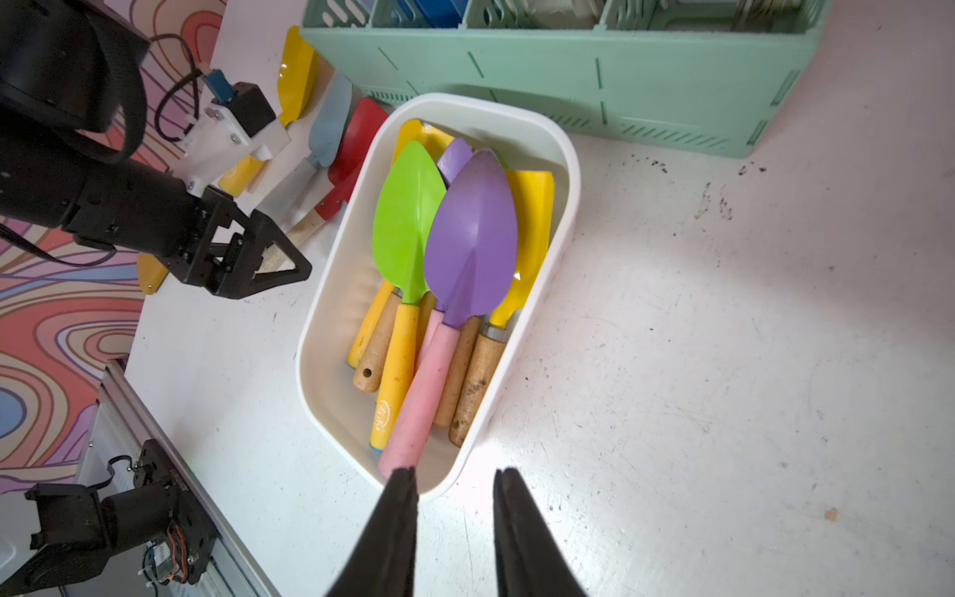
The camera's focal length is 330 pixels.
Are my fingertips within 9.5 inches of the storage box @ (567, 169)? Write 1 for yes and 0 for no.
1
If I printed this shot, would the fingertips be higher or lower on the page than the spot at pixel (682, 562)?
higher
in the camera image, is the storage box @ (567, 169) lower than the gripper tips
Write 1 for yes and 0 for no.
0
